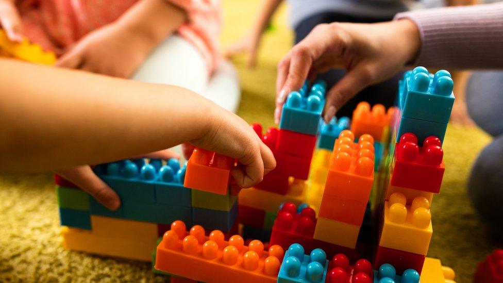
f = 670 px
Before I do anything, I need to know how wide the red block at (418,164) is.

About 0.043 metres.

Before I do anything, I need to know how wide the orange block at (351,168) is.

About 0.037 metres.

Before I do anything, I need to know how wide the block tower at (414,169) is.

About 0.044 metres.

Before I do anything, I need to know how wide the blue block at (426,95) is.

About 0.047 metres.

How long is the yellow block at (106,245), as best you can tell?

About 0.091 metres.

Compute the real length of the teal block at (421,129).

About 0.040 metres.

